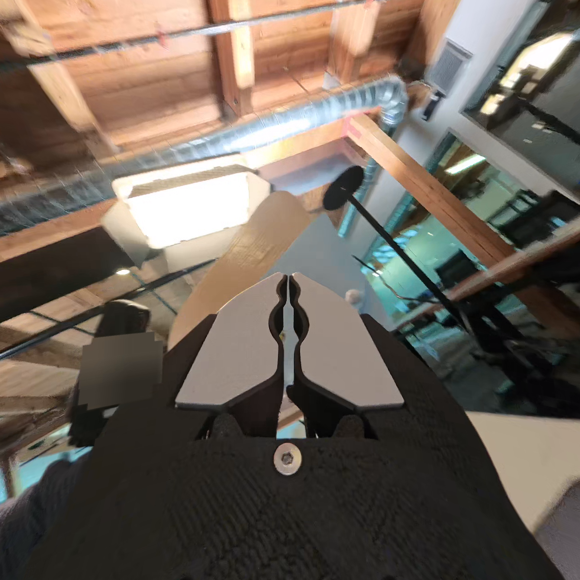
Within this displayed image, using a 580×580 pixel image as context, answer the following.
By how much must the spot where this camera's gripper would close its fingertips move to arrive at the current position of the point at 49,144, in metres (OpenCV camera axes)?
(-1.935, -1.165, 1.818)

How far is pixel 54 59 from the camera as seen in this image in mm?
1282

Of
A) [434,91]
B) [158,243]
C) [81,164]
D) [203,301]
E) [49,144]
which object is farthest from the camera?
[434,91]

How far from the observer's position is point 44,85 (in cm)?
144.1

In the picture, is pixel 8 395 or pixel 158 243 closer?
pixel 158 243

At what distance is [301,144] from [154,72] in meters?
1.410

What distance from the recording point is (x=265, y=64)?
2.337m

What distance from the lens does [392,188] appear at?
426.3 centimetres

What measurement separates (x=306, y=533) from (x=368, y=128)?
3.253 metres

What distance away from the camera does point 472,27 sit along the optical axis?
8.233 feet

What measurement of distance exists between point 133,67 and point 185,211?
2203 mm

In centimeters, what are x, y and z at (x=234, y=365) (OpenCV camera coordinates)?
(-1.7, 2.3, 7.3)

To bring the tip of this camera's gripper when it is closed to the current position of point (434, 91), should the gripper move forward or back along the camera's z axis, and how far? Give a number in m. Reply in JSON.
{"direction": "forward", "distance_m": 2.846}

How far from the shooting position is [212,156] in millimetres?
525

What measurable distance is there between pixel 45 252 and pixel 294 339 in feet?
8.219

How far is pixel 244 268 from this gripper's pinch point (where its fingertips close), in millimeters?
161

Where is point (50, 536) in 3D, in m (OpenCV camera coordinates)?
(-0.042, 0.043, 0.043)

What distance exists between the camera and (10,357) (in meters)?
3.205

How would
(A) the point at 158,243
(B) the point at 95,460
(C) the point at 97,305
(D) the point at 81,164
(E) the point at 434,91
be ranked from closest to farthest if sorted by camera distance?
(B) the point at 95,460, (A) the point at 158,243, (D) the point at 81,164, (E) the point at 434,91, (C) the point at 97,305

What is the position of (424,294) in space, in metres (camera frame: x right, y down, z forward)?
(2.608, 0.097, 4.716)

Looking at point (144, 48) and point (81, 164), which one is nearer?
point (144, 48)

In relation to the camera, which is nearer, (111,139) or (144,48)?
(144,48)

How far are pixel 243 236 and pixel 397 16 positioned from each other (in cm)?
394.3

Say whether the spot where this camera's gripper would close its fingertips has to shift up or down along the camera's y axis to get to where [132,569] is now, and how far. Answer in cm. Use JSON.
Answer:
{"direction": "down", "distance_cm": 5.2}

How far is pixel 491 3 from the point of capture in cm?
233.1

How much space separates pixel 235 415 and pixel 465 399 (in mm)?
2622

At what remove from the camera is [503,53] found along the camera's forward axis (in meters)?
2.454
